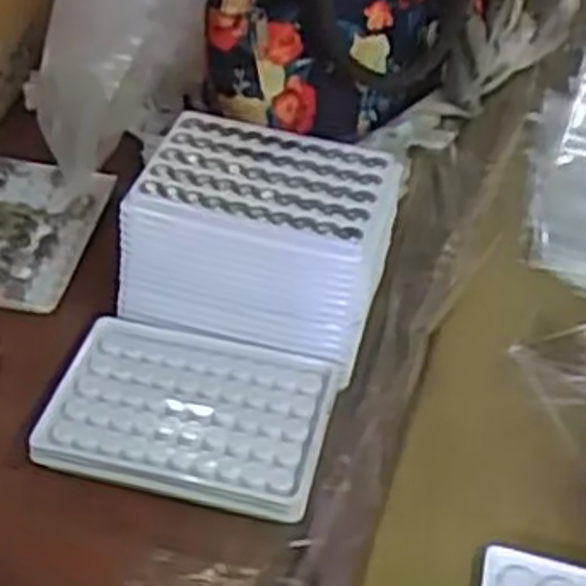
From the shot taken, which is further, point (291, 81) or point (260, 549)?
point (291, 81)

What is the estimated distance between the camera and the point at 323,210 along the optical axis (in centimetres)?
53.3

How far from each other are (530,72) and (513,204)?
152 mm

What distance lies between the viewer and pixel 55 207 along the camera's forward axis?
2.088ft

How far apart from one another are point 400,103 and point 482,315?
0.194 m

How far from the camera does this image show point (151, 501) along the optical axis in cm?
49.8

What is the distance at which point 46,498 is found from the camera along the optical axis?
49.7cm

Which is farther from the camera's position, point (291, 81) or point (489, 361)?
point (291, 81)

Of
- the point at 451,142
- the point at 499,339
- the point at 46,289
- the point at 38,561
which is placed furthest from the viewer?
the point at 451,142

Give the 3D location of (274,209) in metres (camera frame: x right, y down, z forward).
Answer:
(-0.009, -0.042, 0.535)

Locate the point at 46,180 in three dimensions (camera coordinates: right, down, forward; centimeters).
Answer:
(-15.2, -7.0, 65.5)

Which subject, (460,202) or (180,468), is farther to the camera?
(460,202)

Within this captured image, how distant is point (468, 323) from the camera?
0.536 m

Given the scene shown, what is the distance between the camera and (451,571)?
0.440m

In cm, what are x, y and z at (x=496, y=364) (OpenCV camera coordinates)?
(9.7, 3.4, 51.5)

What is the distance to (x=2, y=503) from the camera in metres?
0.491

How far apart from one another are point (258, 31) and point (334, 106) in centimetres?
9.3

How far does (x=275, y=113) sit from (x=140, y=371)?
0.182m

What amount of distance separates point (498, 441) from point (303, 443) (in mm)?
90

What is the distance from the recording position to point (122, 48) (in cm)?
61.6

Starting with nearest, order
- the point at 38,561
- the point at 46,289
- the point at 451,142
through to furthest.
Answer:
the point at 38,561
the point at 46,289
the point at 451,142

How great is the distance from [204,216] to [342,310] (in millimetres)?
83

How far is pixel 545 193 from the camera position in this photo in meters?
0.628
